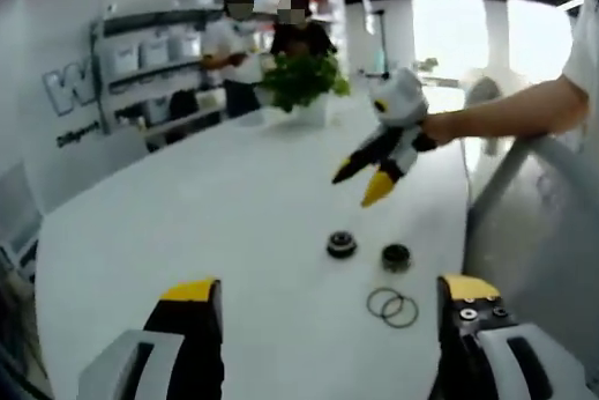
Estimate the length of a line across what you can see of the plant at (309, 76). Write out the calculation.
Real span ≈ 29.2 cm
Opposite edges: (266, 89), (337, 68)
Apparent span = sqrt((337 - 266)^2 + (89 - 68)^2) = 74 px
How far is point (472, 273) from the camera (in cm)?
28.8
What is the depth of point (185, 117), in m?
1.970
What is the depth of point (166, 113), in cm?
195.8
